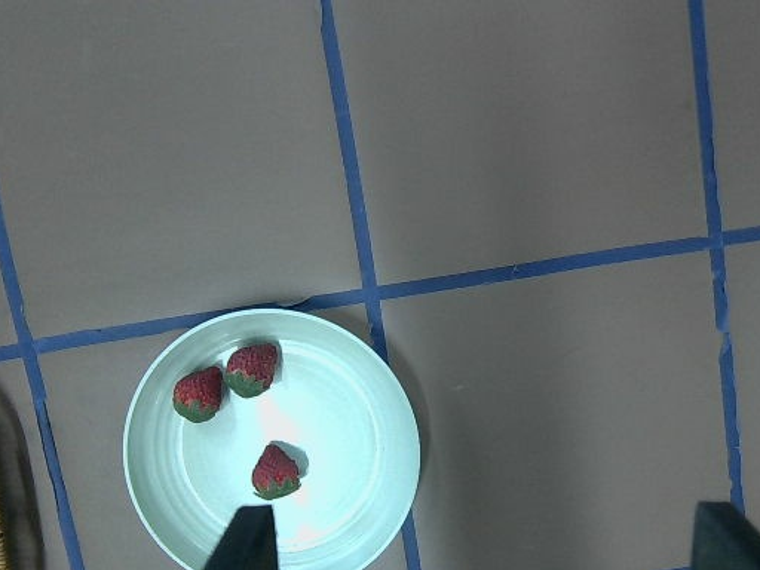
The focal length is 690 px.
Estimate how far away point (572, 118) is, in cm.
46.3
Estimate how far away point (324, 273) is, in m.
0.475
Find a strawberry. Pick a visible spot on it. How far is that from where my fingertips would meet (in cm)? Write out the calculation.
Where the fingertips would meet: at (483, 522), depth: about 15.9 cm
Strawberry: at (195, 400), depth: about 45.2 cm
Forward = object depth - fingertip depth = 45.2 - 15.9 = 29.3 cm
Right of the fingertips: about -16.7 cm
Down from the fingertips: about -0.9 cm
Straight-line distance = sqrt(forward^2 + right^2 + down^2) = sqrt(29.3^2 + (-16.7)^2 + (-0.9)^2) = 33.7 cm
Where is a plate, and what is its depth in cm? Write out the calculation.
Location: (334, 407)
Opposite edges: (129, 412), (415, 486)
Apparent size = sqrt((415 - 129)^2 + (486 - 412)^2) = 295 px
Actual size: about 19.8 cm
Distance = focal length * actual size / apparent size = 690 * 19.8 / 295 = 46.3 cm
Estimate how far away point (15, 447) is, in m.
0.487
